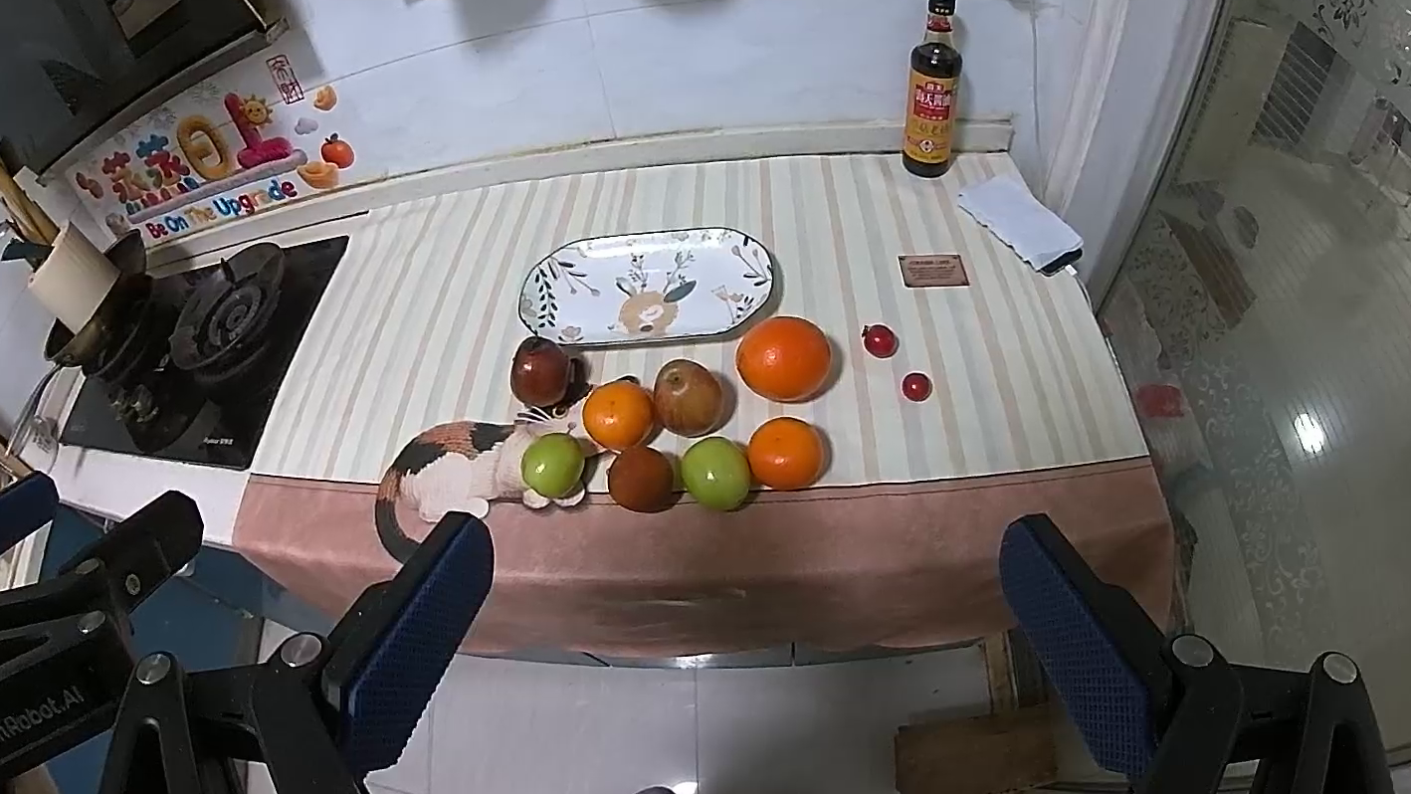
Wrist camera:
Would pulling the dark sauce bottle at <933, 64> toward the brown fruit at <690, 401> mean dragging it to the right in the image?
No.
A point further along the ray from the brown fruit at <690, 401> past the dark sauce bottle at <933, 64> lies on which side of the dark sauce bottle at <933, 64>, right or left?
Right.
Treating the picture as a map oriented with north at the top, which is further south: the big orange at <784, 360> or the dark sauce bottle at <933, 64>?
The big orange.
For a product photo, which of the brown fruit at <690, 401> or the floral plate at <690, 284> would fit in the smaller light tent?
The brown fruit.
